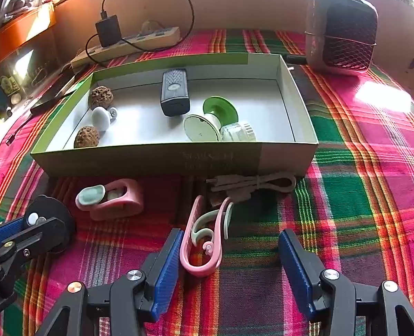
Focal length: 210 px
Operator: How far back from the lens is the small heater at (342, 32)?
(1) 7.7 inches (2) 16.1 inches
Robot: 1
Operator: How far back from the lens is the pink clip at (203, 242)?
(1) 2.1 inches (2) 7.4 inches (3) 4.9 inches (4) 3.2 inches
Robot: 3
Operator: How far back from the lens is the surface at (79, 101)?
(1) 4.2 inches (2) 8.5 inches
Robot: 2
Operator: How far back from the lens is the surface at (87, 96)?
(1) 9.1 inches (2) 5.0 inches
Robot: 1
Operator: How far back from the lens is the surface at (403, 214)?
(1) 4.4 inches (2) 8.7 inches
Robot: 1
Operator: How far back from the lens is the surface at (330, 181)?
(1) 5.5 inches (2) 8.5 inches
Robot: 1
